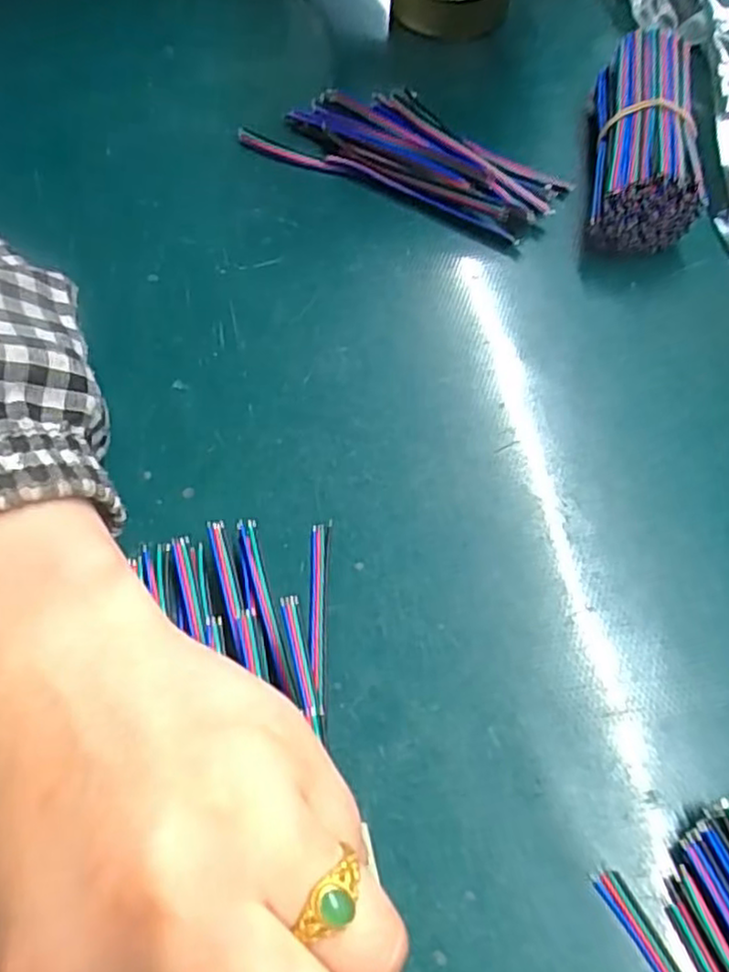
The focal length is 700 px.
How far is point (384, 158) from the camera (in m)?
0.306
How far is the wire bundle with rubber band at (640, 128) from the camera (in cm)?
29.5
